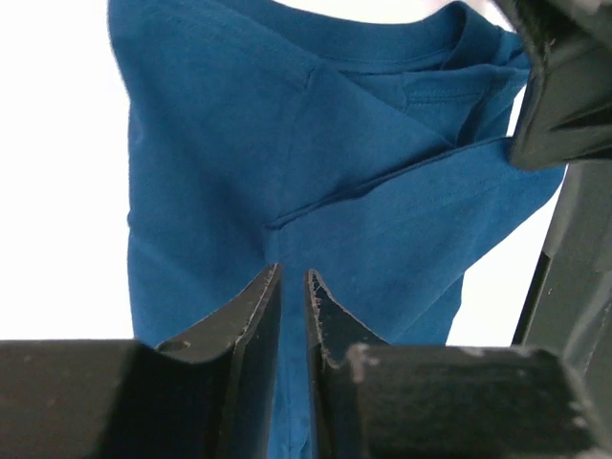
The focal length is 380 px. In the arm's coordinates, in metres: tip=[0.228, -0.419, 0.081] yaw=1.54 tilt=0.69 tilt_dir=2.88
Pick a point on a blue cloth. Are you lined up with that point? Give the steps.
Blue cloth: at (302, 141)
Going straight down, the gripper lands at: (276, 244)
Gap right in the picture ≈ 0.013 m
Gap up in the picture ≈ 0.053 m
Picture right, in the arm's axes = (cos(yaw), sin(yaw)) = (cos(1.54), sin(1.54)) = (0.031, 1.000)
Picture up, in the arm's axes = (-sin(yaw), cos(yaw)) = (-1.000, 0.031)
Move = gap right × picture right + gap up × picture up = 0.013 × (0.031, 1.000) + 0.053 × (-1.000, 0.031) = (-0.053, 0.015) m
New position = tip + move = (0.228, -0.419) + (-0.053, 0.015) = (0.175, -0.404) m
Length of the move = √((-0.053)² + 0.015²) = 0.055 m
Lined up (within 0.02 m)? 0.055 ≥ 0.02, so no
